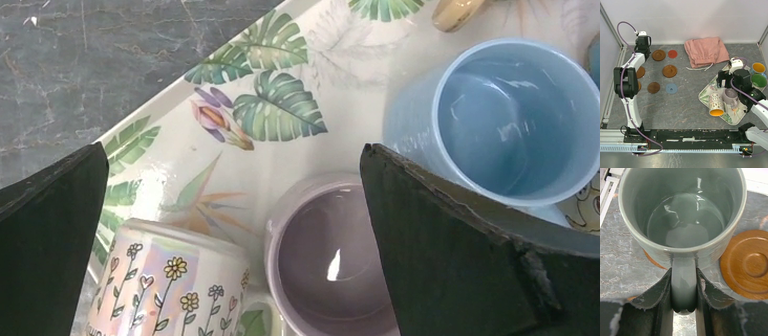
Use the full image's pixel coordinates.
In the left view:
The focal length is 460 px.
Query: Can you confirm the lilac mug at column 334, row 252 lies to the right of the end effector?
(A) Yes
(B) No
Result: (A) Yes
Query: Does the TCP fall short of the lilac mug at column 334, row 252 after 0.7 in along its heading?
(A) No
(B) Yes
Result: (B) Yes
